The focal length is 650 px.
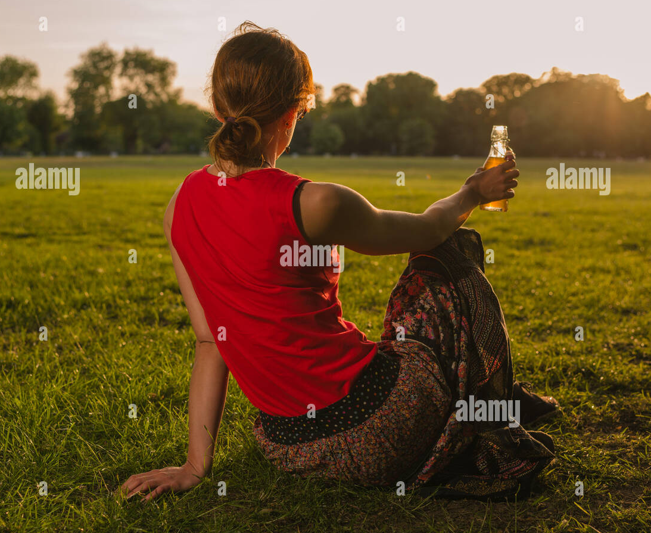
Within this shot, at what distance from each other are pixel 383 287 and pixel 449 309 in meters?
3.88

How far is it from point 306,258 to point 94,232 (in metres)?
9.01

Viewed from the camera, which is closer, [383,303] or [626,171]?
[383,303]

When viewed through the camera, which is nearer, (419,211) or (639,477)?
(639,477)

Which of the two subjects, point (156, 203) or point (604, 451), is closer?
point (604, 451)

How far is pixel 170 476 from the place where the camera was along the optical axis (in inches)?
107

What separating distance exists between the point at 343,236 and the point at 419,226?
358 millimetres

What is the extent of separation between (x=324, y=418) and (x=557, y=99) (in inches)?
2503

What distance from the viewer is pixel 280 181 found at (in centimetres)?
227

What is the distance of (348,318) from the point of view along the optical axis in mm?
5304

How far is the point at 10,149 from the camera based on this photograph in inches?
3077

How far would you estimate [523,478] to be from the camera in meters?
2.73

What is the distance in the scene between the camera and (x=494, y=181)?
2818 mm

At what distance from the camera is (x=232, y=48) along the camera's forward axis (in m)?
2.29

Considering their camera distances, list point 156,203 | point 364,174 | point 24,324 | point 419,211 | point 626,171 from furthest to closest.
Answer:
point 626,171 > point 364,174 > point 156,203 > point 419,211 > point 24,324

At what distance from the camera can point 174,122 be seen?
78093 mm

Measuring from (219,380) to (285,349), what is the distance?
499 mm

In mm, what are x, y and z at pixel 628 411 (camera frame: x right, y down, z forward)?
(1742, 832, 3732)

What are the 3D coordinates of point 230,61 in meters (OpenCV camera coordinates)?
(-0.33, -0.72, 2.28)

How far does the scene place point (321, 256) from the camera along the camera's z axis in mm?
2379

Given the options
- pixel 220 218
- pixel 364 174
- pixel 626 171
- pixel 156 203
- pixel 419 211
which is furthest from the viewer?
pixel 626 171

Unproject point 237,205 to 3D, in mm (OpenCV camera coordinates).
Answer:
(-316, -221, 2335)

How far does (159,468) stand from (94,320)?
2569 mm
